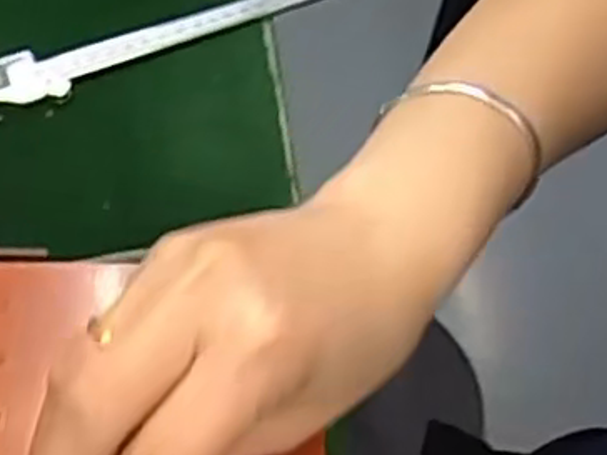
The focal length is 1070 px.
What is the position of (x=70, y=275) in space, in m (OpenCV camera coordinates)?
(-0.073, 0.015, 0.332)

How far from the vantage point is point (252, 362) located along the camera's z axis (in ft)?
0.833

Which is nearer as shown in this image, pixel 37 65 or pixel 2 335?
pixel 2 335

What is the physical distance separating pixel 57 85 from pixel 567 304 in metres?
0.316

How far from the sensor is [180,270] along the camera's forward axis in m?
0.264

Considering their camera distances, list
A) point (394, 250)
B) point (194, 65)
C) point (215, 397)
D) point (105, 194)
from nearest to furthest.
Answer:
1. point (215, 397)
2. point (394, 250)
3. point (105, 194)
4. point (194, 65)

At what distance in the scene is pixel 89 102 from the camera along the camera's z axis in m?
0.531

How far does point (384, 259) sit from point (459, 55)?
0.367 ft

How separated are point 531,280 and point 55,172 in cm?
28.7

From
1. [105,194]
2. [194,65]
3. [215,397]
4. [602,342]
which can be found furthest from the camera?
[602,342]

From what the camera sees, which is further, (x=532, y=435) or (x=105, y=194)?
(x=532, y=435)

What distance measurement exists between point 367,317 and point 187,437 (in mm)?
60

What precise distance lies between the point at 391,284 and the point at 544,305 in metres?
0.357

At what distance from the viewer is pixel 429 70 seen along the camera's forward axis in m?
0.380

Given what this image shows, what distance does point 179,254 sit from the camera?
27.0cm

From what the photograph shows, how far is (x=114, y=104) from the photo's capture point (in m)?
0.536

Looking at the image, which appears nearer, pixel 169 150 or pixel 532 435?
pixel 169 150

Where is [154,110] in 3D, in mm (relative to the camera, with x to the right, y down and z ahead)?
(-75, -59, 539)

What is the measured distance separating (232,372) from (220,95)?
32.5cm

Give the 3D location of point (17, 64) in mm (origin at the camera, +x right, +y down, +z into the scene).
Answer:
(-141, -81, 525)

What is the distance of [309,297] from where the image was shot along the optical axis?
0.270 metres

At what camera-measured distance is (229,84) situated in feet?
1.862

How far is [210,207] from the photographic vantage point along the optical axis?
1.655ft
